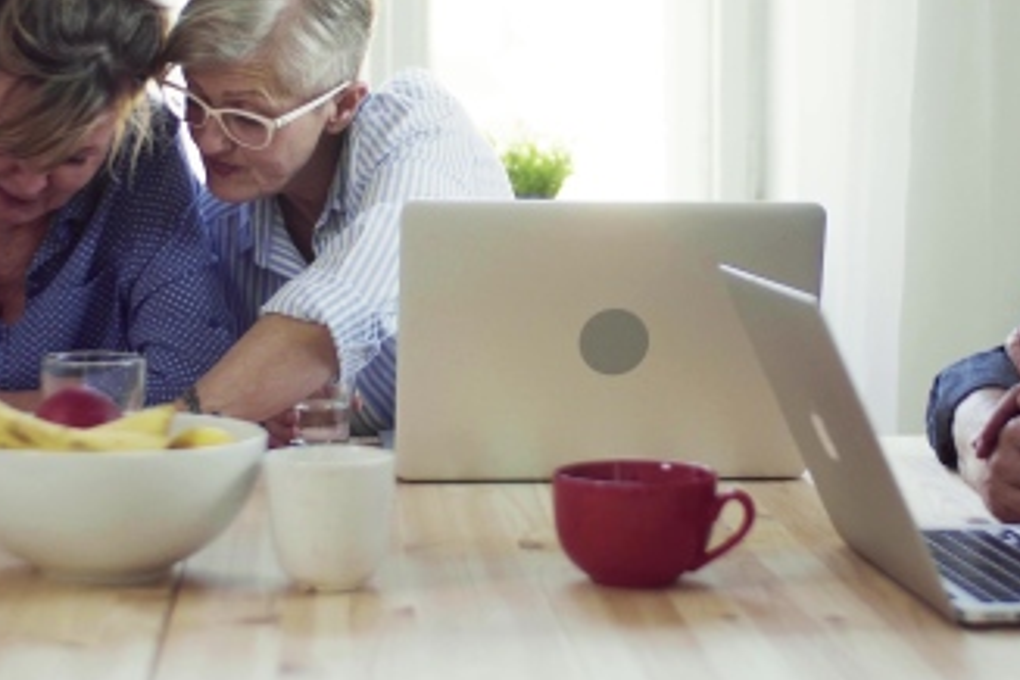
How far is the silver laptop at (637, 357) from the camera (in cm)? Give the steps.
Opposite edges: (400, 292), (820, 292)
Real size ≈ 34.5 cm
Size in pixels = 820 − 400 = 420 px
Focal length ≈ 1910 px
Distance from the camera = focal length × real size / size in pixels = 1910 × 34.5 / 420 = 156.9 cm
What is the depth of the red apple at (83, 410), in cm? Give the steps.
Opposite edges: (43, 399), (119, 416)
Real size ≈ 5.3 cm
Size in pixels = √((119 − 43)² + (416 − 399)²) = 78 px
Distance from the camera = focal length × real size / size in pixels = 1910 × 5.3 / 78 = 129.8 cm
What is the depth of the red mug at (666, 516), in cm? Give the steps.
Opposite edges: (553, 521), (755, 521)
Real size ≈ 13.0 cm
Size in pixels = 755 − 553 = 202 px
Distance from the camera = focal length × real size / size in pixels = 1910 × 13.0 / 202 = 122.9 cm
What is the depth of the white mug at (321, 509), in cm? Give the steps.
Opposite edges: (329, 444), (329, 592)
Real size ≈ 9.3 cm
Size in pixels = 592 − 444 = 148 px
Distance from the camera = focal length × real size / size in pixels = 1910 × 9.3 / 148 = 120.0 cm
